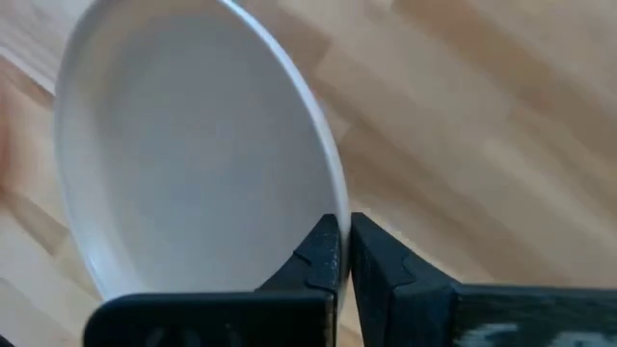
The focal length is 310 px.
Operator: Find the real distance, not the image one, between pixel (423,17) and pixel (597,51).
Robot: 12 centimeters
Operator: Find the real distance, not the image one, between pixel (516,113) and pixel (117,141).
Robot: 27 centimeters
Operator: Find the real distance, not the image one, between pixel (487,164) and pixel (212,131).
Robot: 20 centimeters
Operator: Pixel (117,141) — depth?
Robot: 17 centimeters
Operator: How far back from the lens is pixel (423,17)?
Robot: 23 centimeters
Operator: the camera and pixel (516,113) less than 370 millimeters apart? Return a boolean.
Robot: True
